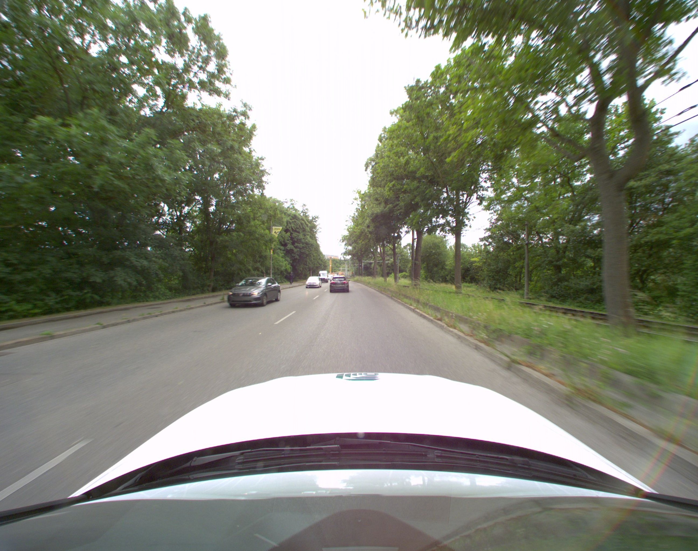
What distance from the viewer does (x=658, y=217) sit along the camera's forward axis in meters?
15.7

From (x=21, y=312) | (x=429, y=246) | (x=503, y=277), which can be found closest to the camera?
(x=21, y=312)

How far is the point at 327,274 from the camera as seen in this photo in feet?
190

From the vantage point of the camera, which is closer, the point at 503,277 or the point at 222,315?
the point at 222,315

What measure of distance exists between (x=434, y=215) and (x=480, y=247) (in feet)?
106

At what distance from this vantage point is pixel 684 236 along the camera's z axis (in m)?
13.3

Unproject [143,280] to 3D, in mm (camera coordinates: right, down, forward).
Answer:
(-10735, 347, 13338)

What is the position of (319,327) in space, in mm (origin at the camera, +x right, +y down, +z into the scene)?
(-1010, 1564, 7667)

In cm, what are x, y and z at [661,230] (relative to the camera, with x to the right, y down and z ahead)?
(1716, -238, 1457)

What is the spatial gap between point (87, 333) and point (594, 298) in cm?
2686

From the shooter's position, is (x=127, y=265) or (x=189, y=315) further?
(x=127, y=265)

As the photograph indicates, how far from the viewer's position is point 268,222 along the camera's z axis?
2162cm

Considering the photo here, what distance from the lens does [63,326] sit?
735 cm

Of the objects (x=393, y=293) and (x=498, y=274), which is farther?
(x=498, y=274)

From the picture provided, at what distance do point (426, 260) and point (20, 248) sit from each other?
174 feet

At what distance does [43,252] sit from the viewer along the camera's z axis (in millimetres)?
9953

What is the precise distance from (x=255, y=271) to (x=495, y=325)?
28.2 meters

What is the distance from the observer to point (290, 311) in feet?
36.3

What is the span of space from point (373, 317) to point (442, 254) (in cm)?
4277

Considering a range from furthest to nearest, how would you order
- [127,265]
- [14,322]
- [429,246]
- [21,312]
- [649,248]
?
[429,246] > [649,248] > [127,265] > [21,312] > [14,322]

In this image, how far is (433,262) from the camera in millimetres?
49043

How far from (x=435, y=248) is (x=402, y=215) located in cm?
3452

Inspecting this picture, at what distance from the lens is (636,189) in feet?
52.5
